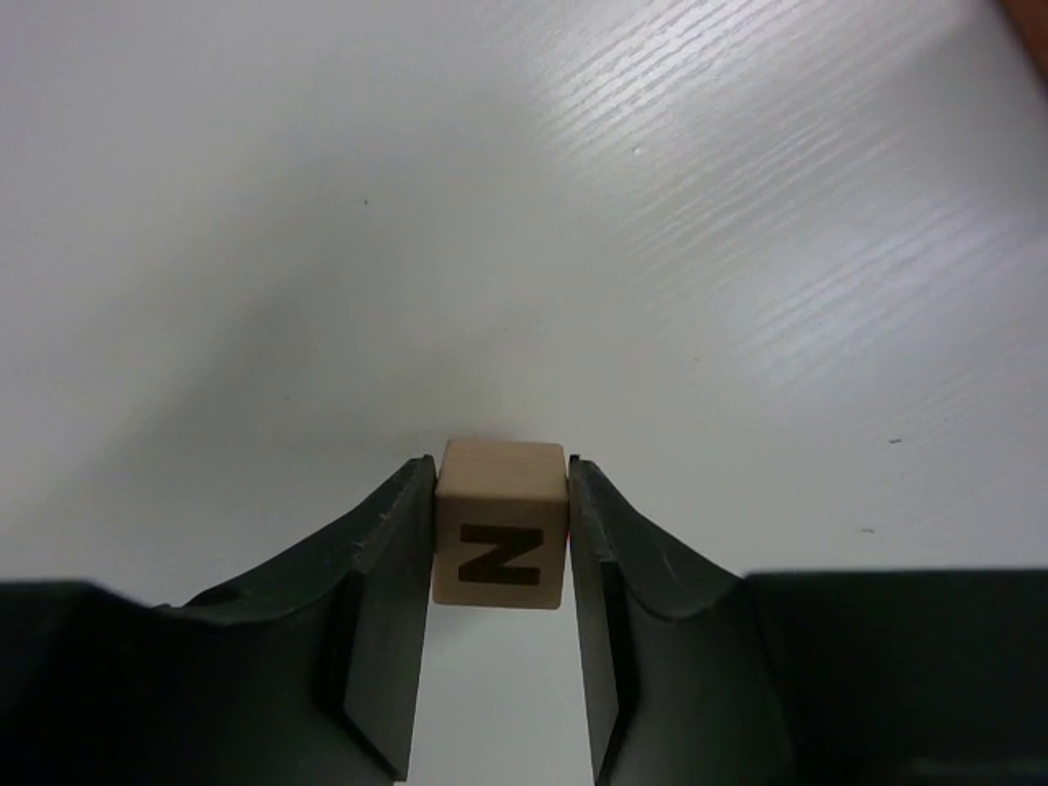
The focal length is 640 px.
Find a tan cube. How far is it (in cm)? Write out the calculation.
Location: (500, 514)
Edges: (498, 605), (504, 443)
Size in the image = sqrt((504 - 498)^2 + (605 - 443)^2) = 162 px
Real size: about 3.8 cm
Depth = focal length * real size / size in the image = 640 * 3.8 / 162 = 15.0 cm
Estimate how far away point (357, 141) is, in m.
0.165
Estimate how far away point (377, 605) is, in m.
0.088
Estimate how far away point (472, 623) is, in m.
0.220
